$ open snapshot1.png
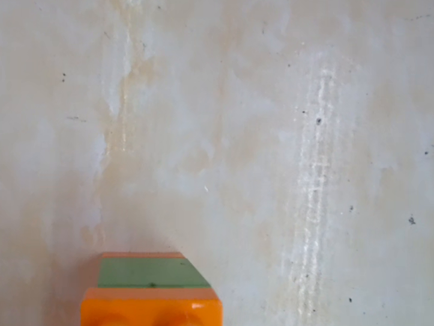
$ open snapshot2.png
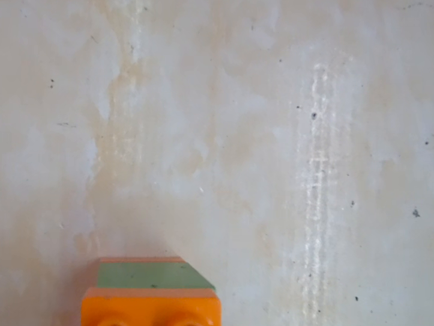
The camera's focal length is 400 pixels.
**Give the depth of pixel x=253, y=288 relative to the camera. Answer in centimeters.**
15.8 cm from the camera.

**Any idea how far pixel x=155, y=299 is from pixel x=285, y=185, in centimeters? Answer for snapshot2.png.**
Around 9.0 cm, point to point.

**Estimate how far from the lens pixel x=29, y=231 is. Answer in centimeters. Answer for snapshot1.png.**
About 14.2 cm.

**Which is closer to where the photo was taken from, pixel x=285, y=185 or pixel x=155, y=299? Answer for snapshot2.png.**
Pixel x=155, y=299, by the look of it.

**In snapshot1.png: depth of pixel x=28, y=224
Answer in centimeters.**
It's roughly 14.2 cm from the lens.

